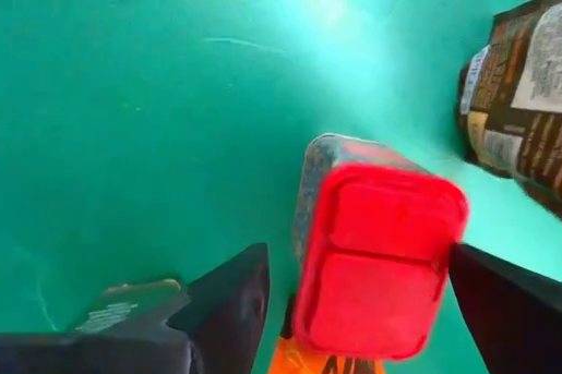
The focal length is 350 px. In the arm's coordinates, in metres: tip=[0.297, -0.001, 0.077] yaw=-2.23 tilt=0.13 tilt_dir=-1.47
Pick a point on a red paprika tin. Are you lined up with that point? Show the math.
Red paprika tin: at (378, 262)
Where the gripper would land: (365, 257)
Error right in the picture ≈ 0.002 m
Error up in the picture ≈ 0.002 m
Picture right, in the arm's axes = (cos(yaw), sin(yaw)) = (cos(-2.23), sin(-2.23)) = (-0.612, -0.790)
Picture up, in the arm's axes = (-sin(yaw), cos(yaw)) = (0.790, -0.612)
Move = error right · picture right + error up · picture up = 0.002 · (-0.612, -0.790) + 0.002 · (0.790, -0.612) = (0.000, -0.003) m
Target = tip + move = (0.297, -0.001) + (0.000, -0.003) = (0.297, -0.004) m
Distance to move = √(0.000² + (-0.003)²) = 0.003 m
Lined up (within 0.02 m)? 0.003 < 0.02, so yes
